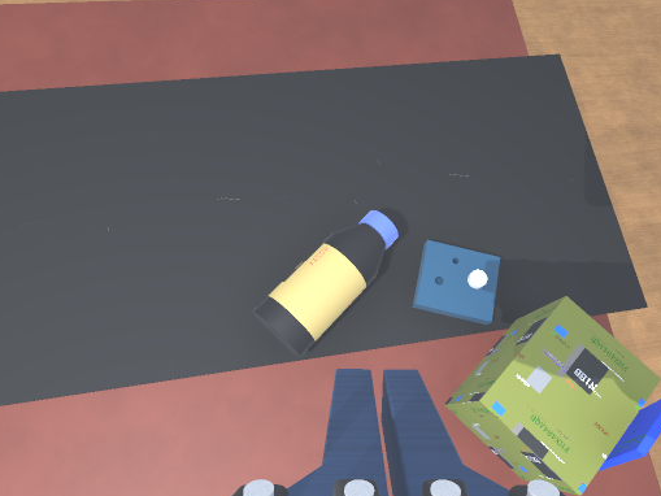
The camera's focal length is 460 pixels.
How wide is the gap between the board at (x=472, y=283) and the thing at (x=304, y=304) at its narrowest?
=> about 27 mm
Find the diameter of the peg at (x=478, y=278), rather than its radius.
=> about 14 mm
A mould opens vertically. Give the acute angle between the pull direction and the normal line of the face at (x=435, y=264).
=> about 0 deg
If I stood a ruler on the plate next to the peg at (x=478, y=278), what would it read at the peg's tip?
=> about 6 mm
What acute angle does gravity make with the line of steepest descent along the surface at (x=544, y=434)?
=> about 90 deg
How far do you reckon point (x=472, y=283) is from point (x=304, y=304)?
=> about 135 mm
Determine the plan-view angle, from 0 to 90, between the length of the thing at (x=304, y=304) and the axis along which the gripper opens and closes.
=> about 48 deg
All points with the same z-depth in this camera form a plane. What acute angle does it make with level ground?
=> about 21 deg
